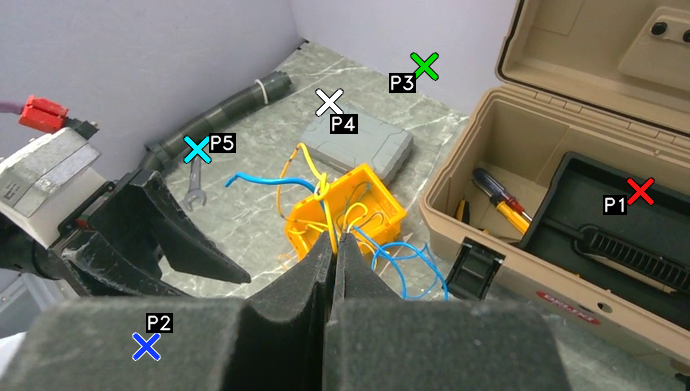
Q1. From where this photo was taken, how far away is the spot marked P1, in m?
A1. 0.47 meters.

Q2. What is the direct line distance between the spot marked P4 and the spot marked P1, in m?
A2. 0.53 meters.

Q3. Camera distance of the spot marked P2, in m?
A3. 0.03 meters.

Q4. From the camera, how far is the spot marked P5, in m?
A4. 0.77 meters.

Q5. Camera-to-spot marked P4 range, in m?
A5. 0.71 meters.

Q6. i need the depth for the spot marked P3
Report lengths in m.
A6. 0.70 meters.

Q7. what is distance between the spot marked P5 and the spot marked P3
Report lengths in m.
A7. 0.51 meters.

